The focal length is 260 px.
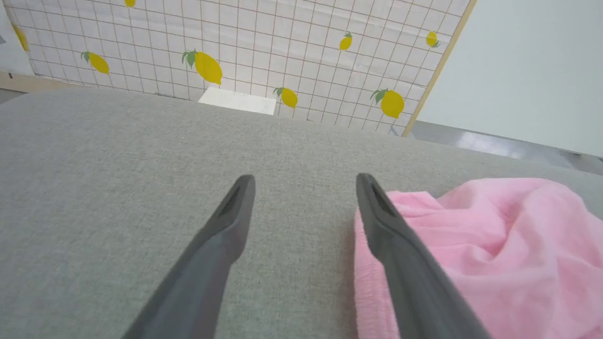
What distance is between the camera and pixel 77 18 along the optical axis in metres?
0.680

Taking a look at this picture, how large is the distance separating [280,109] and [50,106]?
0.636 metres

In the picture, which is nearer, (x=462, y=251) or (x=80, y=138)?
(x=462, y=251)

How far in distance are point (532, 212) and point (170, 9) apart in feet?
2.804

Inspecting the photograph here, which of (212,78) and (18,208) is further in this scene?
(212,78)

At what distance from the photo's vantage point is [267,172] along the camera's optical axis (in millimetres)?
245

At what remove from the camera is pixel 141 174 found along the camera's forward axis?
8.43 inches

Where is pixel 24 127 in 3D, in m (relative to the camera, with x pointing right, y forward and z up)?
(-0.283, 0.245, 0.042)

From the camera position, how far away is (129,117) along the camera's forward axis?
0.280 m

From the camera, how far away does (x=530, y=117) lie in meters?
1.076

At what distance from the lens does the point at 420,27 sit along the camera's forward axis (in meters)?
0.703

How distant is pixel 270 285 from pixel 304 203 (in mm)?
77

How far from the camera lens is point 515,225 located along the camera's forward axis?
0.191 m

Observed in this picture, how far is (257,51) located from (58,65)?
64.4cm

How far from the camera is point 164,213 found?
0.189 meters

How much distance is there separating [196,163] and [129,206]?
2.61 inches

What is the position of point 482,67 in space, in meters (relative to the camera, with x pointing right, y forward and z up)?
(0.662, 0.944, 0.374)

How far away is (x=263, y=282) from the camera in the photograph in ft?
0.542

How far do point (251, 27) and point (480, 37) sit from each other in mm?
777

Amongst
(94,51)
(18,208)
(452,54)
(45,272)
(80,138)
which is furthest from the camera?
(452,54)

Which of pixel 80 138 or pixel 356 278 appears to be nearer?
pixel 356 278

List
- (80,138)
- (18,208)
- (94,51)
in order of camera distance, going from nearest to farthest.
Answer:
(18,208)
(80,138)
(94,51)

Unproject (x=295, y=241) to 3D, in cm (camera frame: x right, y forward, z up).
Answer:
(-0.5, 19.2, -5.3)
